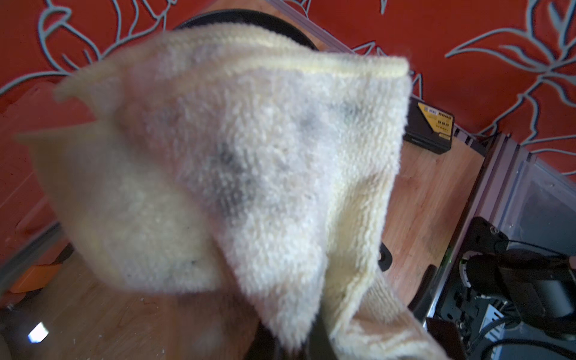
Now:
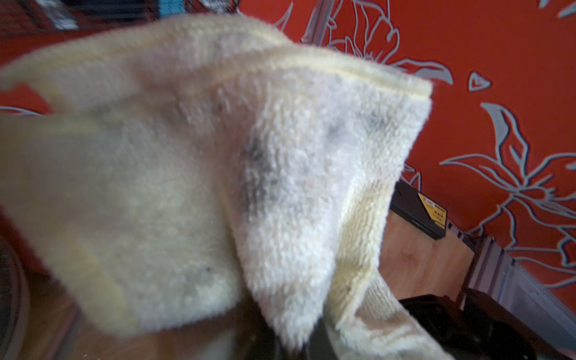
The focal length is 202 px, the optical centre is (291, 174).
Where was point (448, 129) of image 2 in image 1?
[459, 0]
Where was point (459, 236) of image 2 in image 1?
[467, 141]
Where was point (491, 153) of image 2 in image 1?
[518, 23]
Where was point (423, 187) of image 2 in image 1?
[424, 92]
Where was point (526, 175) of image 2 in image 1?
[566, 44]
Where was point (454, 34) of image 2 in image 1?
out of view
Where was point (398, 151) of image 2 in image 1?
moved
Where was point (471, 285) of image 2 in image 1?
[478, 195]
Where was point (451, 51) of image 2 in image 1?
out of view
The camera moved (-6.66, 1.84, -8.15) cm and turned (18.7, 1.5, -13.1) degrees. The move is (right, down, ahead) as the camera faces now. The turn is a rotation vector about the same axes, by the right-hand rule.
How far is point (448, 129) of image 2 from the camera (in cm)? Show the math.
Same point in image 1: (459, 0)
Lens distortion: small, but non-square pixels can throw off triangulation
Depth by eye ≈ 51.7 cm
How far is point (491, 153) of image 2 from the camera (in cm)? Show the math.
Same point in image 1: (518, 23)
Lens distortion: small, but non-square pixels can throw off triangulation
Depth by eye ≈ 47.7 cm
